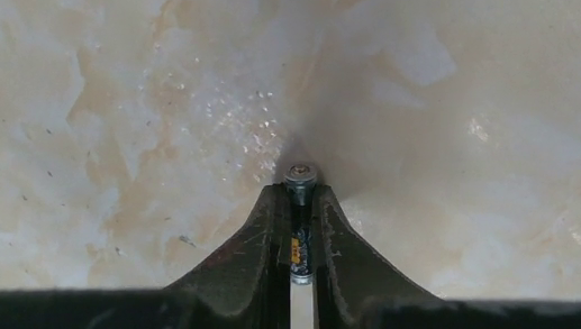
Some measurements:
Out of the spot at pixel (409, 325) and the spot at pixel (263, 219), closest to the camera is the spot at pixel (409, 325).
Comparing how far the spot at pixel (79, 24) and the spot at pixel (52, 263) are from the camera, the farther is the spot at pixel (52, 263).
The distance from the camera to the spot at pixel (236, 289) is 7.6 centimeters.
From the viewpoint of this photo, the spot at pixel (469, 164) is 13.4 centimeters away.
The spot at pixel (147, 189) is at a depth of 16.8 centimeters.
